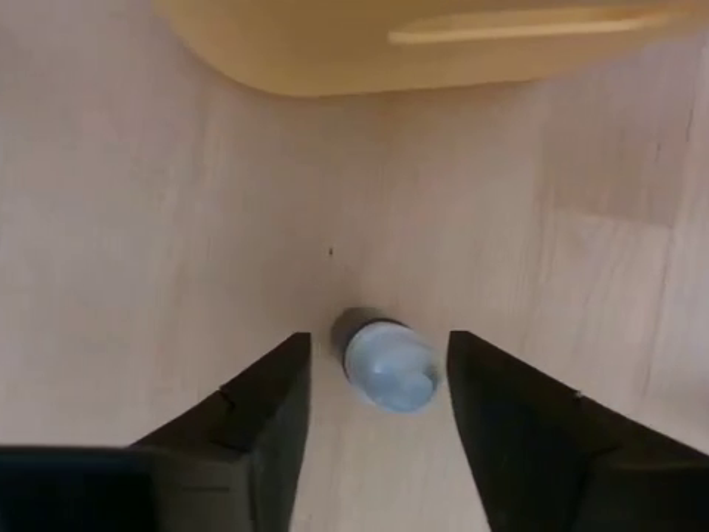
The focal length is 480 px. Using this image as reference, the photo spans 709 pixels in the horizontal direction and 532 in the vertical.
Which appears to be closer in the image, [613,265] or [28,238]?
[28,238]

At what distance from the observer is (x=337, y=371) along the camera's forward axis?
13.1cm

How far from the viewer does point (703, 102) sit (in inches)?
6.12

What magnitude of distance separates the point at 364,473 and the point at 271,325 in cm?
5.0

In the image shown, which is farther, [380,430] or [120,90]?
[380,430]

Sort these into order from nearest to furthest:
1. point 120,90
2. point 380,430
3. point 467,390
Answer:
point 467,390 → point 120,90 → point 380,430

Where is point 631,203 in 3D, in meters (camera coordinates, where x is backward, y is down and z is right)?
(-0.151, -0.019, 0.084)

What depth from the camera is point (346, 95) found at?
0.13 metres

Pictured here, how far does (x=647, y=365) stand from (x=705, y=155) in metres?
0.07

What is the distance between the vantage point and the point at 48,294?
11.3 cm

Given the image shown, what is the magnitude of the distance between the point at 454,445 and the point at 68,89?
0.14m

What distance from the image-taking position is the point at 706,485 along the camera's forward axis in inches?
1.75

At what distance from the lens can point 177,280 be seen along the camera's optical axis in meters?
0.12

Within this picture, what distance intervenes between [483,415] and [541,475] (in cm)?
1.8

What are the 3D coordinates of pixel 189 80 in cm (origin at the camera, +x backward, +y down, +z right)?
(-11.8, -4.7, -4.2)

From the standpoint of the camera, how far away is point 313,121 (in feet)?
0.41

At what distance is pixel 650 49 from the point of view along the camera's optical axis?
0.491ft
